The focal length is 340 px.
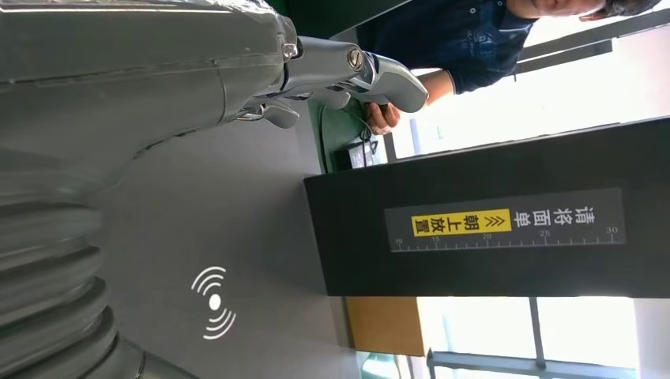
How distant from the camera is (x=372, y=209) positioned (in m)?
0.379

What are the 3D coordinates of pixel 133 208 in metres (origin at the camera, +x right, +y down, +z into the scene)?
(-0.126, 0.010, 0.210)

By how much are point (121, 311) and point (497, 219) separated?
0.310 metres

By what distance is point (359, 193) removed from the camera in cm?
38.4

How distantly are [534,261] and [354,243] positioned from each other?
0.600 ft

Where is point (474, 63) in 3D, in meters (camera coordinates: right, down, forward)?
(0.399, -0.374, 0.978)

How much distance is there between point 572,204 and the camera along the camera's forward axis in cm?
29.6

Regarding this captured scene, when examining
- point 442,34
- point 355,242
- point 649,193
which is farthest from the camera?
point 442,34

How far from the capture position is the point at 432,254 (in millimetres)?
357

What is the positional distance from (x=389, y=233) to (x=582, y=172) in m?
0.186

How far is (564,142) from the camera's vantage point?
29.4 cm

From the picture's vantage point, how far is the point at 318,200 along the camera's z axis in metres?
0.410

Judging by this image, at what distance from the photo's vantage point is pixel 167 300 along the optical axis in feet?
0.732

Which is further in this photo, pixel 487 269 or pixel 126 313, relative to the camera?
pixel 487 269

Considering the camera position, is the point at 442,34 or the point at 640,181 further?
the point at 442,34

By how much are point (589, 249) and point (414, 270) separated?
159 millimetres

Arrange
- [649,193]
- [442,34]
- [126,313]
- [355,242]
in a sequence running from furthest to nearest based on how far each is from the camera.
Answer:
[442,34] > [355,242] > [649,193] > [126,313]

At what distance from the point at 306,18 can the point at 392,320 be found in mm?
441

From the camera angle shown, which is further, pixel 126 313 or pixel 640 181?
pixel 640 181

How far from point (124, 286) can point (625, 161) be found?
379 millimetres

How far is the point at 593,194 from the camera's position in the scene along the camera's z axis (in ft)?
0.946

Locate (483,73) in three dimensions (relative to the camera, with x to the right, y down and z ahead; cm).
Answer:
(43.1, -35.0, 99.5)

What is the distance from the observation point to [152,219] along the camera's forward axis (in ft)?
0.728
